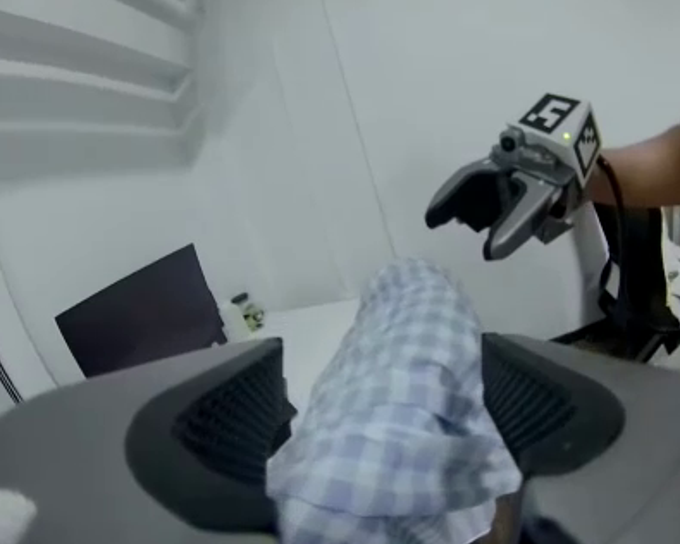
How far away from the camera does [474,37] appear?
27.38 inches

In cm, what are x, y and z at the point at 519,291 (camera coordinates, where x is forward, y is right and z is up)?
(108.9, 85.0, -12.8)

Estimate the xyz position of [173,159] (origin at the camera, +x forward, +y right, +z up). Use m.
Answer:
(0.977, -0.735, 0.447)

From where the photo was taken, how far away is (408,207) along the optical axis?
1.06 m

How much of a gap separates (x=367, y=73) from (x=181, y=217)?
981 millimetres

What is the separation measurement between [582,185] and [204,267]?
1.25 m

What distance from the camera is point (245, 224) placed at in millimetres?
1224

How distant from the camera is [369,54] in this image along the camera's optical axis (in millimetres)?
821

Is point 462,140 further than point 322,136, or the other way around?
point 322,136

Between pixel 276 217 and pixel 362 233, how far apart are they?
0.41m

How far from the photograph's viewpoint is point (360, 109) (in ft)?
3.04

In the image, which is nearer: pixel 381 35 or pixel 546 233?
pixel 546 233

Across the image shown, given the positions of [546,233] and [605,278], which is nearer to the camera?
[546,233]

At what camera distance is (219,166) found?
43.37 inches

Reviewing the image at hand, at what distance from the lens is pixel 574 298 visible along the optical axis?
104.5 cm

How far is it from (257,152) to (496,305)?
1.34 metres

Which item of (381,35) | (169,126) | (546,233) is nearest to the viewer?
(546,233)

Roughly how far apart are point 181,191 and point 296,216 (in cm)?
51.6

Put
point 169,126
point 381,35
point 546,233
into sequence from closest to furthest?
1. point 546,233
2. point 381,35
3. point 169,126

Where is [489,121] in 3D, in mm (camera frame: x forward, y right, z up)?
(835, 611, 608)

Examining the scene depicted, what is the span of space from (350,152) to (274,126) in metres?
0.36

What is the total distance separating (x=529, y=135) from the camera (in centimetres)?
19.9

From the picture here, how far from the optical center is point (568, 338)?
1.12 metres
